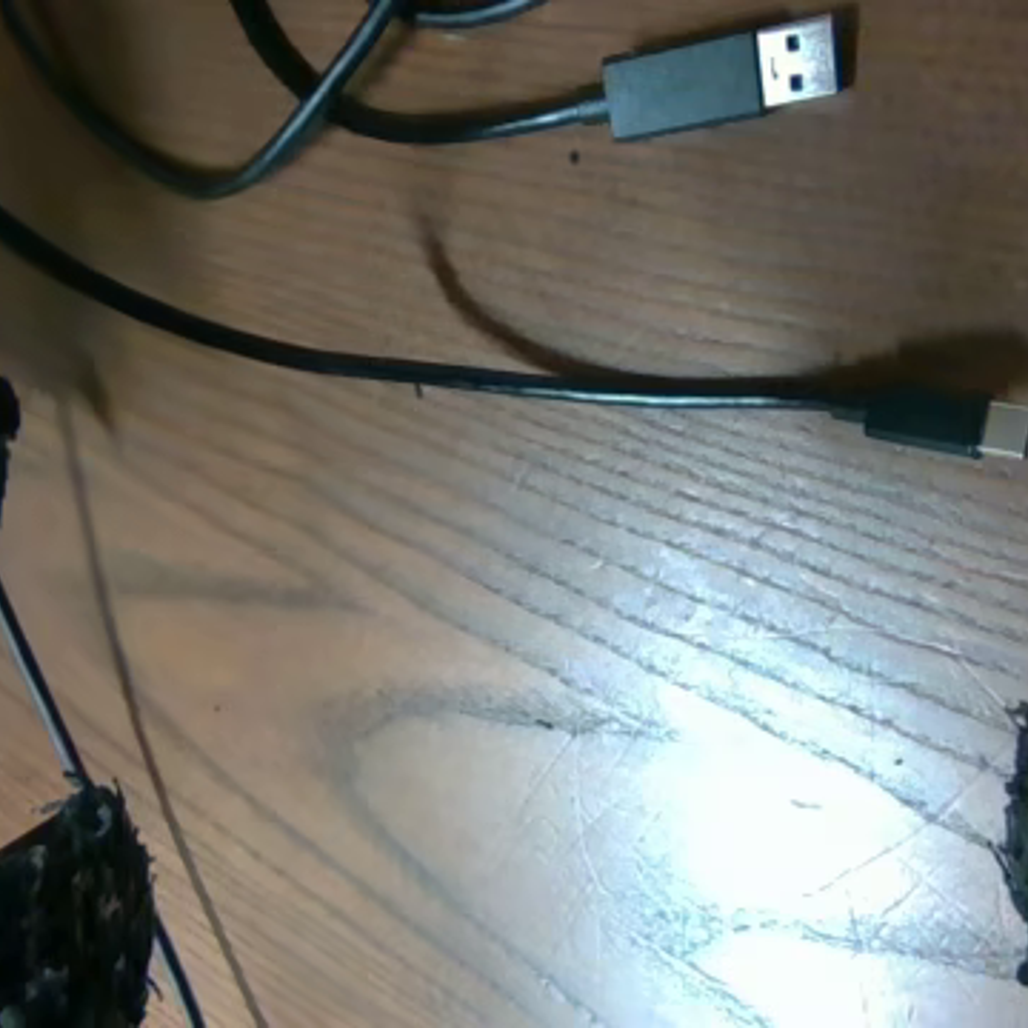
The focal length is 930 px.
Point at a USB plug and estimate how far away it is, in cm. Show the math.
Location: (718, 81)
Endpoints: (609, 102), (838, 55)
Span in the image = sqrt((838 - 609)^2 + (102 - 55)^2) = 234 px
Physical span: about 4.0 cm
Distance from the camera = focal length * physical span / span in the image = 930 * 4.0 / 234 = 15.9 cm
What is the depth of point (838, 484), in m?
0.166
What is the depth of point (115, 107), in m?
0.232
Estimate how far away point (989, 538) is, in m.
0.155
